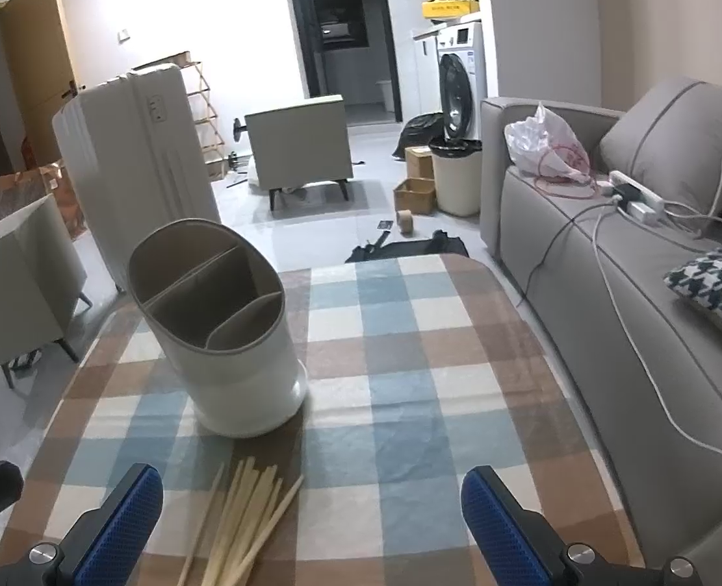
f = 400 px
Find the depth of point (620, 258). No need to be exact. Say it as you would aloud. two feet
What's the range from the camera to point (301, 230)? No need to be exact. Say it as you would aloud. five feet
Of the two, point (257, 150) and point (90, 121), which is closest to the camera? point (90, 121)
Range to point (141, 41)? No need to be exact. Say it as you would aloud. seven feet
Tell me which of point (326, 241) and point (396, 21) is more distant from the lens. point (396, 21)
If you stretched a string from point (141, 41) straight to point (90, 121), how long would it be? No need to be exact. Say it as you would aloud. seven feet
